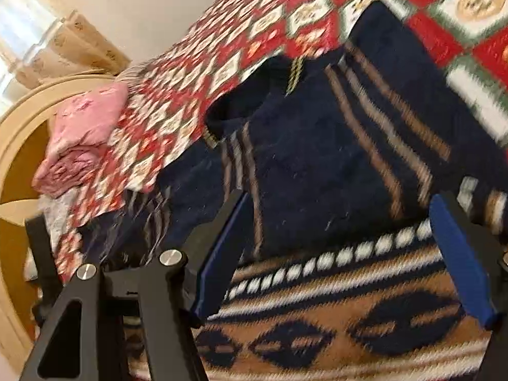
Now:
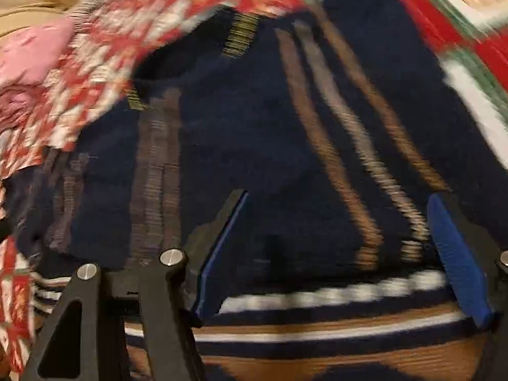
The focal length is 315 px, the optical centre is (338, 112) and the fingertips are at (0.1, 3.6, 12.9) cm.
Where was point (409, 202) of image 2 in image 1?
[426, 168]
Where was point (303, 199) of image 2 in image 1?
[351, 179]
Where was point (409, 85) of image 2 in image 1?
[421, 89]
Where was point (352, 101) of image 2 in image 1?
[382, 106]
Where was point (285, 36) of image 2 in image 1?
[331, 72]
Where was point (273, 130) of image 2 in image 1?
[325, 137]
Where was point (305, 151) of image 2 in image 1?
[352, 147]
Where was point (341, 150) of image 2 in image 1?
[378, 141]
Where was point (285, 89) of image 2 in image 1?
[336, 107]
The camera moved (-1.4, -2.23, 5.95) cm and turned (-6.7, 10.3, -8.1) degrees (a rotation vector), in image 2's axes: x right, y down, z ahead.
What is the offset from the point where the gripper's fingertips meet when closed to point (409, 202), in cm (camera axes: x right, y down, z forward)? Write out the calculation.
Same point in image 1: (426, 168)
Lens distortion: small
Corrected for the turn = (426, 168) rotated by (6.7, -10.3, 8.1) degrees = (361, 137)
Parallax in y = 137 - 202 = -65 px
Pixels from centre = 137 - 112 = 25 px
Depth = (focal length × move down - pixels from centre × move ahead) / parallax = (315 × (-2.23) - 25 × 5.95) / (-65) = (-702.45 - 148.75) / (-65) = -851.2 / (-65) = 13.1 cm
Right of the camera ≈ 3.1 cm
Down from the camera ≈ 3.9 cm
Offset = (right, down, depth) - fingertips = (3.1, 3.9, 13.1) - (0.1, 3.6, 12.9) = (3.0, 0.3, 0.2) cm
Would the fingertips close on that exact spot? maybe
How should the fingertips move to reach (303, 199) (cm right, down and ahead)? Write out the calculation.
Same point in image 1: (351, 179)
Lens distortion: small
Corrected for the turn = (351, 179) rotated by (6.7, -10.3, 8.1) degrees = (288, 139)
Parallax in y = 139 - 199 = -60 px
Pixels from centre = 139 - 112 = 27 px
Depth = (focal length × move down - pixels from centre × move ahead) / parallax = (315 × (-2.23) - 27 × 5.95) / (-60) = (-702.45 - 160.65) / (-60) = -863.1 / (-60) = 14.4 cm
Right of the camera ≈ -1.7 cm
Down from the camera ≈ 4.1 cm
Offset = (right, down, depth) - fingertips = (-1.7, 4.1, 14.4) - (0.1, 3.6, 12.9) = (-1.8, 0.5, 1.5) cm
Would the fingertips close on that exact spot? maybe
